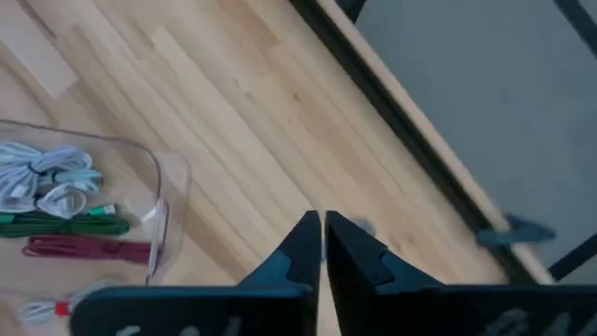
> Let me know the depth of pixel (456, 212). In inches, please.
15.0
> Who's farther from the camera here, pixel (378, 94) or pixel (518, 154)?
pixel (518, 154)
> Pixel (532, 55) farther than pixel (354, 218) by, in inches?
29.0
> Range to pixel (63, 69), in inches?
14.7
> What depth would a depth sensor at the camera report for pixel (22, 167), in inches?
13.8
